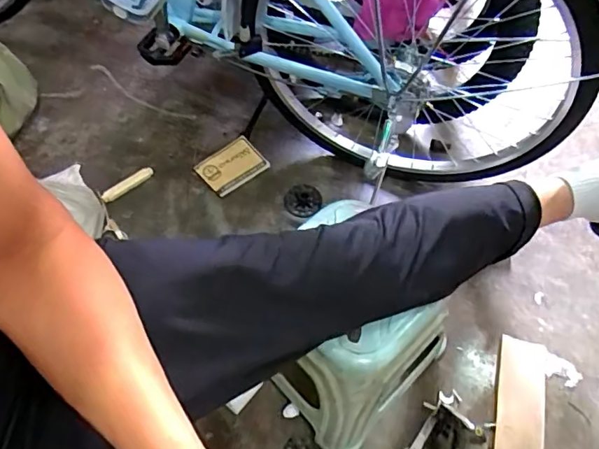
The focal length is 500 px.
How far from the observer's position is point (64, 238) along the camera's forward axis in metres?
0.368

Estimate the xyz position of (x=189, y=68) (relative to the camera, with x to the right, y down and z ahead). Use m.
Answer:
(-0.265, -0.377, 1.184)

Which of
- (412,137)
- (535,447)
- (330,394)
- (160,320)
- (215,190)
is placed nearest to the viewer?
(160,320)

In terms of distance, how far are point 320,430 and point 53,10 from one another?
1260 mm

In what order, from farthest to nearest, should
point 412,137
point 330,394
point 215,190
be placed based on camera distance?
point 412,137, point 215,190, point 330,394

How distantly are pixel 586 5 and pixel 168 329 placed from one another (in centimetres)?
62.7

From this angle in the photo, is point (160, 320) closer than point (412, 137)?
Yes

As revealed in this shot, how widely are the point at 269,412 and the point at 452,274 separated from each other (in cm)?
35.8

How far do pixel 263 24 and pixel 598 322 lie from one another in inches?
31.72

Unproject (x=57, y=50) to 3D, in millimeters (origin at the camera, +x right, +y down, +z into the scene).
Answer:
(-585, -423, 1190)

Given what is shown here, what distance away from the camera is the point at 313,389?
0.689m

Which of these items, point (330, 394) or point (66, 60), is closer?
point (330, 394)

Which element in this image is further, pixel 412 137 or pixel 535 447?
pixel 412 137

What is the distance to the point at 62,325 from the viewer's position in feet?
1.193

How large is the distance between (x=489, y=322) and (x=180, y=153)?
689mm

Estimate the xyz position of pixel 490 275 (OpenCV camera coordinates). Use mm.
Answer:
(359, 96, 943)

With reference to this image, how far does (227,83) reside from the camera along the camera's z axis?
3.823 feet

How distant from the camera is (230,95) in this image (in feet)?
3.786

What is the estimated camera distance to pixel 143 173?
3.271 ft

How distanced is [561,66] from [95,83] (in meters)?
0.968

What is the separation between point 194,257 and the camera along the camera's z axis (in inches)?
19.54

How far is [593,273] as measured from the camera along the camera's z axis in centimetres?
96.0

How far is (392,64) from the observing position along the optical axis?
2.521 ft
